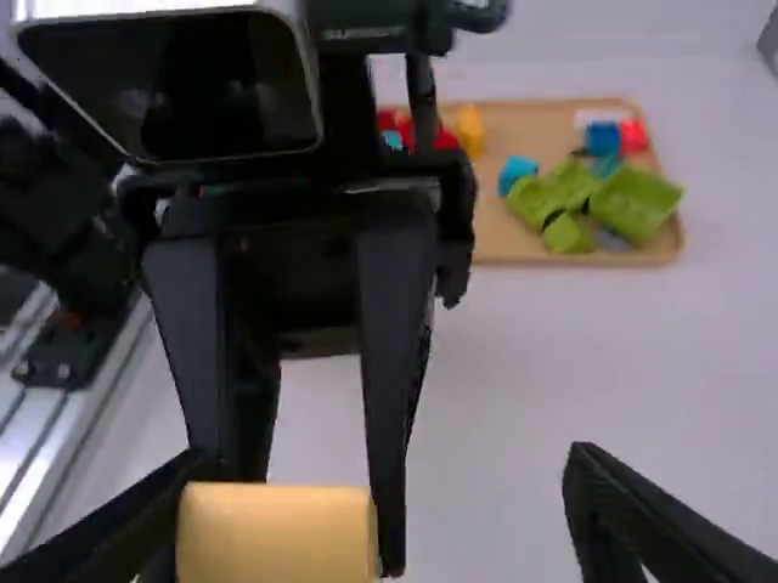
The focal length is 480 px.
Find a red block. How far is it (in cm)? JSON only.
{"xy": [633, 130], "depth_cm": 53.3}
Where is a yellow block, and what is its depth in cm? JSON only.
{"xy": [471, 134], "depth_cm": 54.0}
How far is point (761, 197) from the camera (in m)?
0.483
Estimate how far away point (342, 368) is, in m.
0.418
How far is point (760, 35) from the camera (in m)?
0.639
